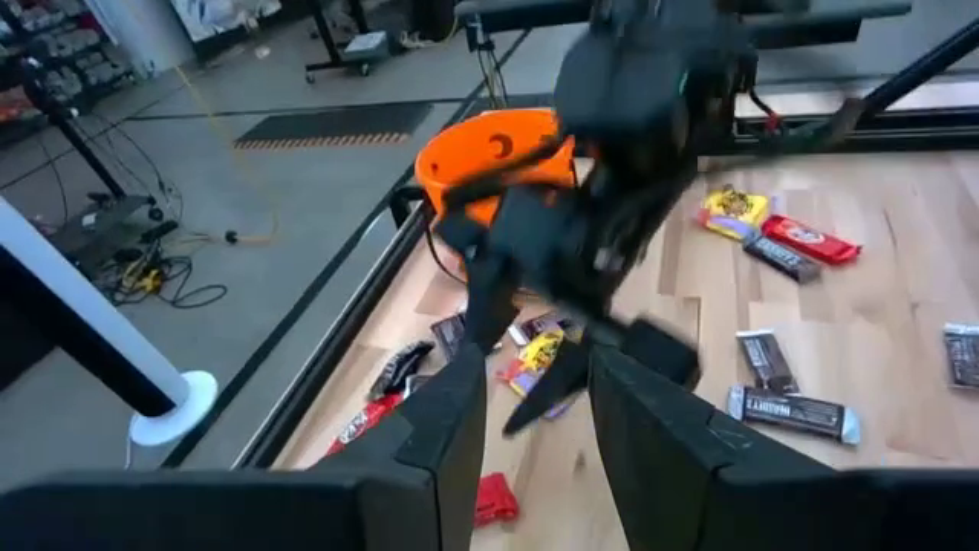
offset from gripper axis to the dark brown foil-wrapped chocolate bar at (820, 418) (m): right by 0.24; down by 0.18
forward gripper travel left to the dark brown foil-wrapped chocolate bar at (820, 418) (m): 0.23
